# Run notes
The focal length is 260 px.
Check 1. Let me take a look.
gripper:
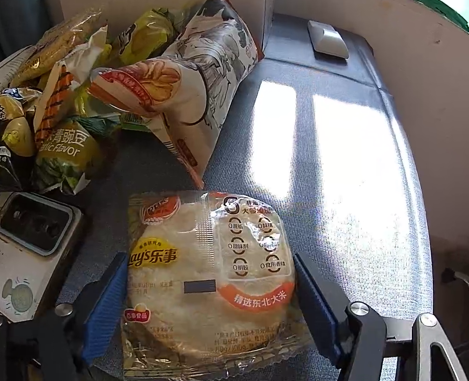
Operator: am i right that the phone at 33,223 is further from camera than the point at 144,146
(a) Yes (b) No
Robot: b
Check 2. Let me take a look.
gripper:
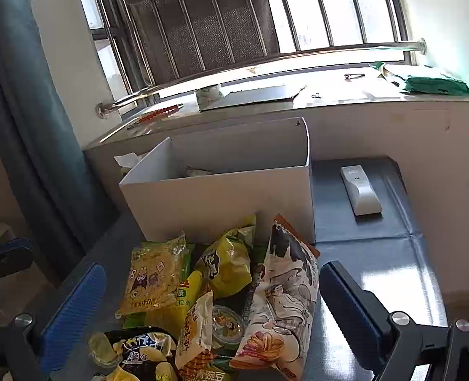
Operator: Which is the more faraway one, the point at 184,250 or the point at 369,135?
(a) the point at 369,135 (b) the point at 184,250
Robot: a
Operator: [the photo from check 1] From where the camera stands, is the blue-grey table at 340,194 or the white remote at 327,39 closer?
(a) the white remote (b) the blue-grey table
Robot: b
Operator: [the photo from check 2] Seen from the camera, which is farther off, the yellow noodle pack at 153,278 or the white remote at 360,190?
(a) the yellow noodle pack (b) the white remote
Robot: b
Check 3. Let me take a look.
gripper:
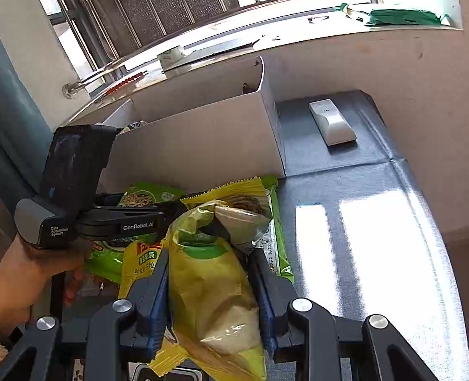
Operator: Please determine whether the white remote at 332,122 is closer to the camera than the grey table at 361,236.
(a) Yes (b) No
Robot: b
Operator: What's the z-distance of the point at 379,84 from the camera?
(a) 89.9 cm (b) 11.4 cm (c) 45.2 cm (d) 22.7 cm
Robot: c
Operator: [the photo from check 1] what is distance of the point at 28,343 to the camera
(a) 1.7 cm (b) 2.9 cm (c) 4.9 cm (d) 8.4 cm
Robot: c
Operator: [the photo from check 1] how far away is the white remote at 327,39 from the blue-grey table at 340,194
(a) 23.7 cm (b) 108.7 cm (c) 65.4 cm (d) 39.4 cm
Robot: a
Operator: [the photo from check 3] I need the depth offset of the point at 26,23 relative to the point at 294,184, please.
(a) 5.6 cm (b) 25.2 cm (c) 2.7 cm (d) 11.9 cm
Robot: b
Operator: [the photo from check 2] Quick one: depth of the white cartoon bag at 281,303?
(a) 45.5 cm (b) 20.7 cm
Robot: b
